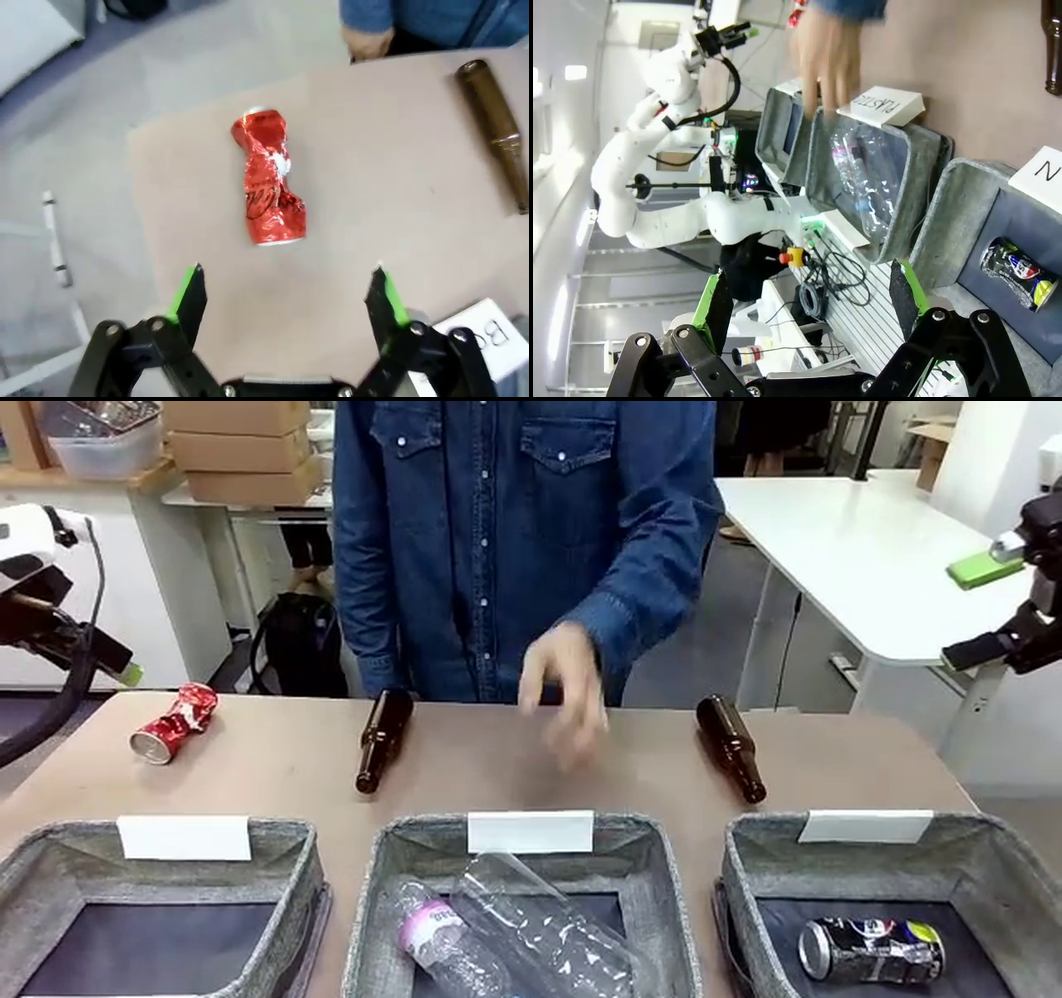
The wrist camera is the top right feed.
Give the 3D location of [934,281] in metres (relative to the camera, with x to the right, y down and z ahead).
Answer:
(0.192, 0.101, 0.371)

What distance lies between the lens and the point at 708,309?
11.2cm

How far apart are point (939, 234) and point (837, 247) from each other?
1.857 feet

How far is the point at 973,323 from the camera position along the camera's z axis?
0.273ft

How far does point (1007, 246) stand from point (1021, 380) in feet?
0.933

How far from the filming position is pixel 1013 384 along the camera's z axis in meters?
0.057

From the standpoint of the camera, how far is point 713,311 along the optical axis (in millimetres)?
117

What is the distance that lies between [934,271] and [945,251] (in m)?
0.035

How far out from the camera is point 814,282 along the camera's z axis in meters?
1.020

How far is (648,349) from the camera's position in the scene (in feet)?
0.276

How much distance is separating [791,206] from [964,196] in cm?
68.3

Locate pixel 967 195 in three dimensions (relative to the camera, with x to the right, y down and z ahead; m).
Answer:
(0.196, -0.013, 0.300)

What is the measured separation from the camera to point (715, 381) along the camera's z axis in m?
0.074

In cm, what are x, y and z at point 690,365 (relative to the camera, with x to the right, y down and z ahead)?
(-3.1, 4.9, 8.1)

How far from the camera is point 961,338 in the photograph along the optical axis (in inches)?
3.28

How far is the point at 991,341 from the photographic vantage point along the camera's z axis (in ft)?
0.242

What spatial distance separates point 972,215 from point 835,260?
2.002ft
